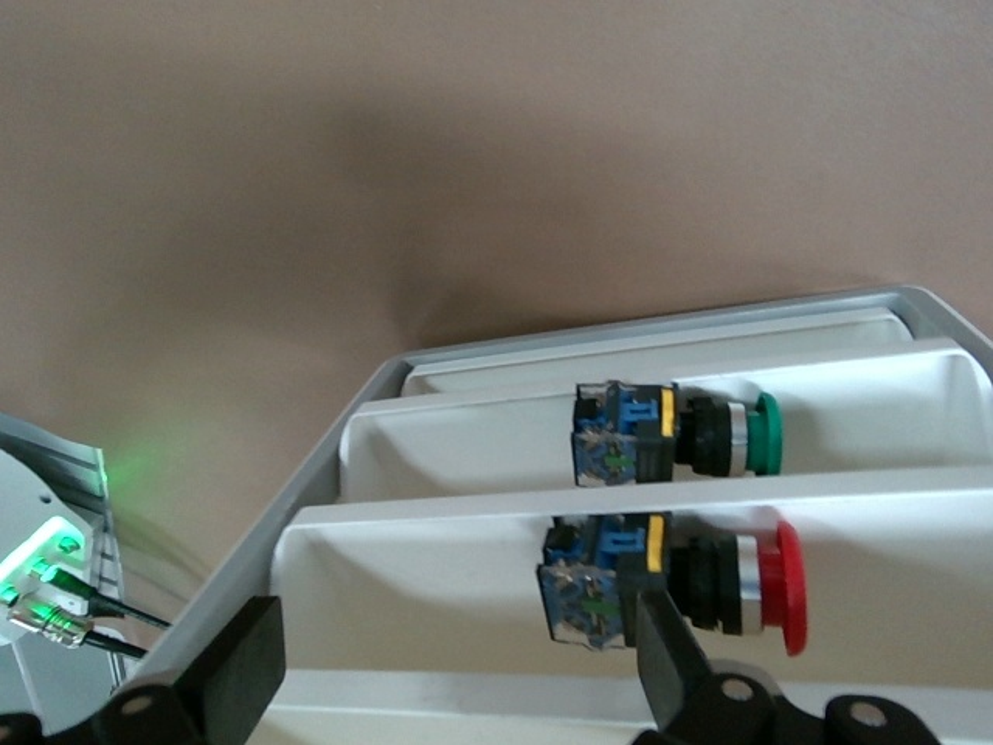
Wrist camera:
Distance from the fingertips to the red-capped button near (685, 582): 6.5 centimetres.
